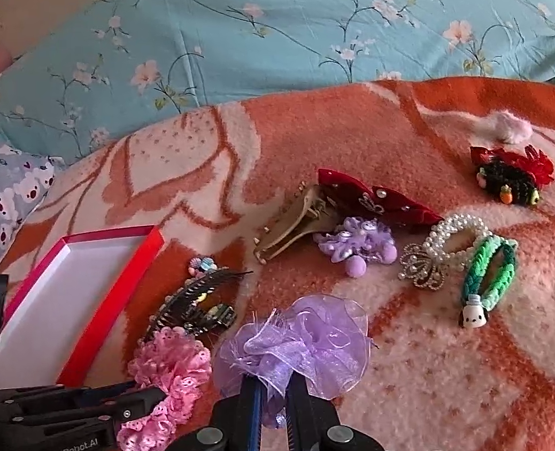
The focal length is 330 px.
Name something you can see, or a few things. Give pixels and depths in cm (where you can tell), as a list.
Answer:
- red bow (376, 197)
- purple organza scrunchie (306, 336): 11.6 cm
- green band (491, 272)
- pearl bracelet (456, 235)

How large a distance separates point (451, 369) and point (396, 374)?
0.113 ft

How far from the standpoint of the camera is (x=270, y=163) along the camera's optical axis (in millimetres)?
471

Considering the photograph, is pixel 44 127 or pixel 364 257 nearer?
pixel 364 257

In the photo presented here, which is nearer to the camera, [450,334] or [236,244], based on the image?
[450,334]

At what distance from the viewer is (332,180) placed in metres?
0.297

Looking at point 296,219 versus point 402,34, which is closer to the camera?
point 296,219

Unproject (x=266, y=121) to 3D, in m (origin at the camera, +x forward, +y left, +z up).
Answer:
(0.515, 0.017, 0.168)

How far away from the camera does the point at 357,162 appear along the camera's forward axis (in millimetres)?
395

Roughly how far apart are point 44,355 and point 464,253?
1.419ft

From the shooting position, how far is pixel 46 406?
158 mm

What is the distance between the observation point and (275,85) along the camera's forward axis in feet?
1.808

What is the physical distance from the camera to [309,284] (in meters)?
0.271

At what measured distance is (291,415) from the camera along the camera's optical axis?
0.272 feet

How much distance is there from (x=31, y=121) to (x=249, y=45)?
0.538 m

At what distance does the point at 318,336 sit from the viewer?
117mm

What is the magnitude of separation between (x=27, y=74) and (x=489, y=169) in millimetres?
881

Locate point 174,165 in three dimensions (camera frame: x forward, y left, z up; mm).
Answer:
(535, 172, 105)
